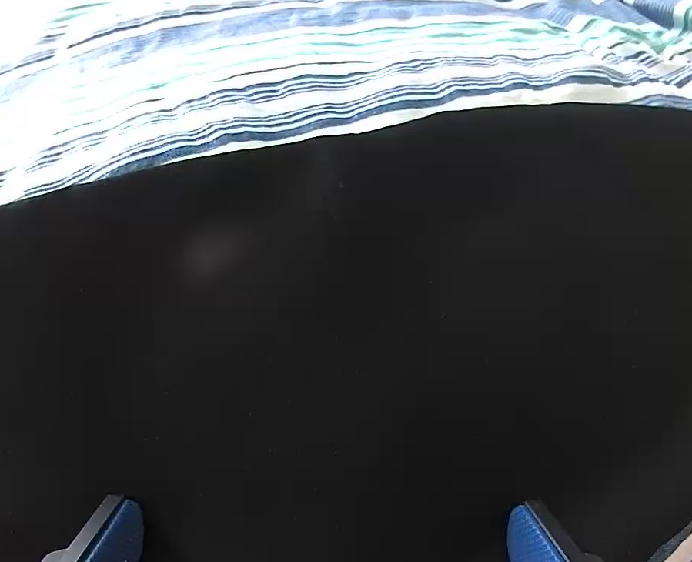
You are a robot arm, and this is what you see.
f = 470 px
Q1. Does the spot at column 80, row 403 or the spot at column 93, row 32 sit farther from the camera?
A1. The spot at column 93, row 32

Q2. Does the spot at column 411, row 389 or the spot at column 569, row 193 sit farther from the camera?
A2. The spot at column 569, row 193

Q3. Does the spot at column 150, row 275 or the spot at column 67, row 153 sit farther from the camera?
A3. The spot at column 67, row 153

Q4. Next, the distance between the spot at column 412, row 316 and the spot at column 411, row 389.
A4. Approximately 2.3 cm

Q5. What's the distance from my viewpoint to the spot at column 412, row 316?
A5. Approximately 13.7 cm

Q6. Between the spot at column 569, row 193 and the spot at column 93, row 32, what's the distance?
A6. Approximately 32.8 cm

